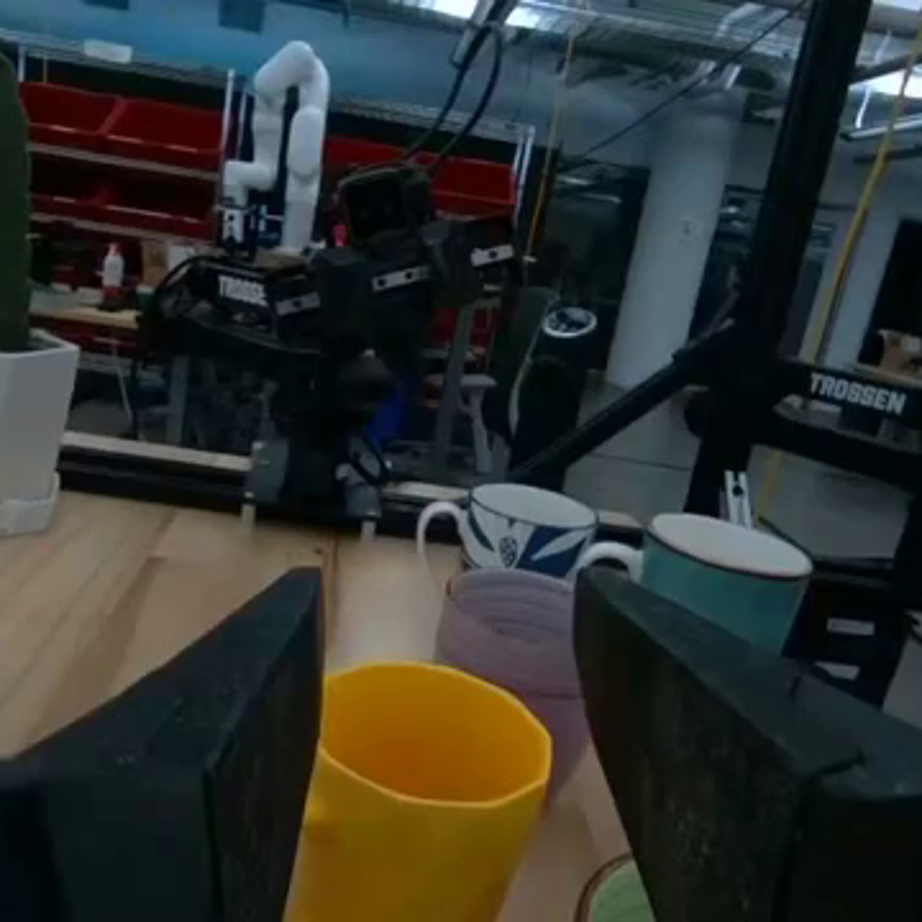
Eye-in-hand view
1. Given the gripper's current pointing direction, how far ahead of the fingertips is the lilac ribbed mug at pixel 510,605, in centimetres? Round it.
27cm
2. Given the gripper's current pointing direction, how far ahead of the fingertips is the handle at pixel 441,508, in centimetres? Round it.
41cm
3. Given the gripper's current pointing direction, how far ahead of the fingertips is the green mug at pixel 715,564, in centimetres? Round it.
31cm
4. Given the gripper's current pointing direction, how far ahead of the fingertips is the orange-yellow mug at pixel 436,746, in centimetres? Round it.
17cm
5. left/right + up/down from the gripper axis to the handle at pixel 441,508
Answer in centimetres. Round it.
right by 2cm and down by 16cm
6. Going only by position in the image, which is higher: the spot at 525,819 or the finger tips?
the finger tips
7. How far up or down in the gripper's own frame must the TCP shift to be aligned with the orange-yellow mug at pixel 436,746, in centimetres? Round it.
down by 15cm
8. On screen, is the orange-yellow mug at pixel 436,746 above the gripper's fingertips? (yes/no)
no
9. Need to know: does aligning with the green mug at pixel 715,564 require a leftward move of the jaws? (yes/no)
no
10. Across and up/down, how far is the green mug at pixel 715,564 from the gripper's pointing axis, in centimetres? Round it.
right by 17cm and down by 15cm
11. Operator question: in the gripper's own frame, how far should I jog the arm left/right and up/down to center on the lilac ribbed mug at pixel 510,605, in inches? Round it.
right by 2in and down by 6in
